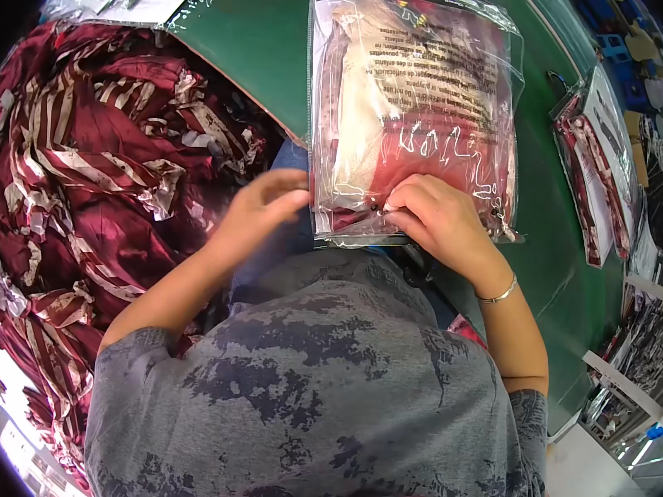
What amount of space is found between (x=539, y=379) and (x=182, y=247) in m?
0.678

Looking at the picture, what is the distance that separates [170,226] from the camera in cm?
43.4

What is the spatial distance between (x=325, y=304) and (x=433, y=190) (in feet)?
0.529

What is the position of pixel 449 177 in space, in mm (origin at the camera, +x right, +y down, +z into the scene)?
(137, -85, 268)

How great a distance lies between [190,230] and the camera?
479 mm

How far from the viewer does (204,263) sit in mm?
255

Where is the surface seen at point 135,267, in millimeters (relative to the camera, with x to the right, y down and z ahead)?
(-382, 34, 386)

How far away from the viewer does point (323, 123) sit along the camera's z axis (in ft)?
0.884

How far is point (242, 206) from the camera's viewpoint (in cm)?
26.7

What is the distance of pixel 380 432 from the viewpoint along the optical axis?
0.127 meters

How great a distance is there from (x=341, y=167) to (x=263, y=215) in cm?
9.8

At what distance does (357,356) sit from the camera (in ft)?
0.508

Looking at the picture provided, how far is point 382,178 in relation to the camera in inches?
10.81

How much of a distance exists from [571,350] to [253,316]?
1061 mm

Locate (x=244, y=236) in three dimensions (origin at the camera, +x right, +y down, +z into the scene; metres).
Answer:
(-0.091, -0.013, 0.256)

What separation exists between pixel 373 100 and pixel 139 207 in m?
0.414

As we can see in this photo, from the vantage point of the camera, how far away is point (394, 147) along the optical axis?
0.824 ft

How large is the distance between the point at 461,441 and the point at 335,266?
0.269 metres
